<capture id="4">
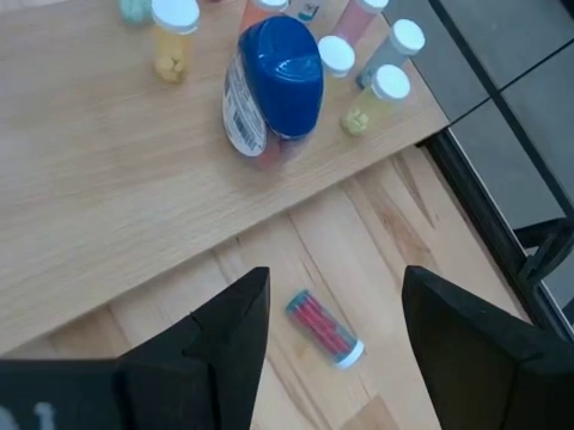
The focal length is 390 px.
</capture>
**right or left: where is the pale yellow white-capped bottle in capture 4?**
Left

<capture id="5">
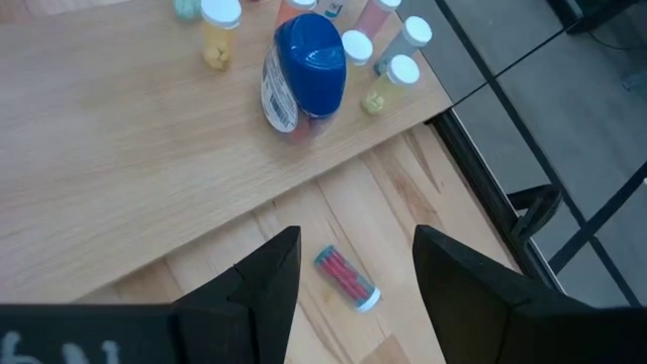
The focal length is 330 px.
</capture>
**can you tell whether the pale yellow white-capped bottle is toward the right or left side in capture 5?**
Left

